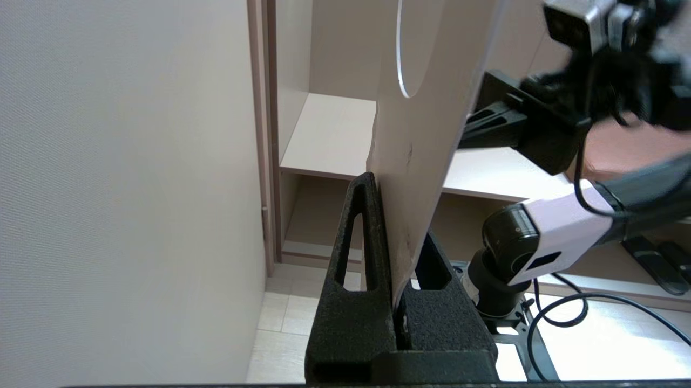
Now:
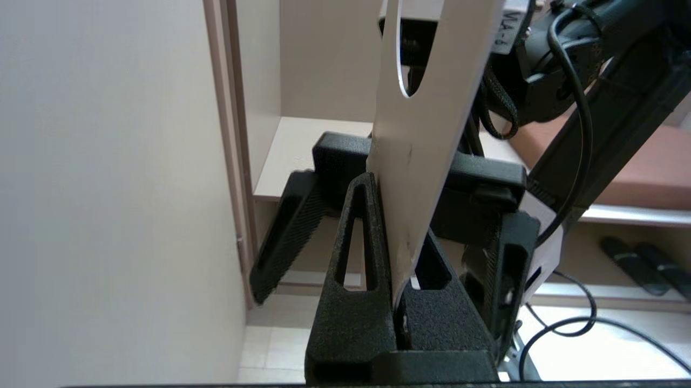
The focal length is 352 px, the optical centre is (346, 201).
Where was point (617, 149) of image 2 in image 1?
moved
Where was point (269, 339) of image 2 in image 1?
[286, 306]
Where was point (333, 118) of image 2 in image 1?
[360, 96]
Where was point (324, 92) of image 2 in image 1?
[353, 69]
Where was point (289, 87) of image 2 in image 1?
[318, 62]
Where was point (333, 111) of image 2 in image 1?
[360, 89]
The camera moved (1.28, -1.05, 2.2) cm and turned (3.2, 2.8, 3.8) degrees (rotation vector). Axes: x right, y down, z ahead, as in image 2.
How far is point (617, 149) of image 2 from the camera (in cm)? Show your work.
Match in image 1: it moved, so can't triangulate
Estimated depth ≈ 34.1 cm
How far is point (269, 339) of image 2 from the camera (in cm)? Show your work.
Match in image 1: (286, 306)
Lens distortion: small
Without the rotation = (286, 306) rotated by (-3.2, -2.8, -3.8) degrees = (275, 333)
Disparity in x = 275 - 269 = 6 px, too small to triangulate
Estimated depth ≈ 106.5 cm
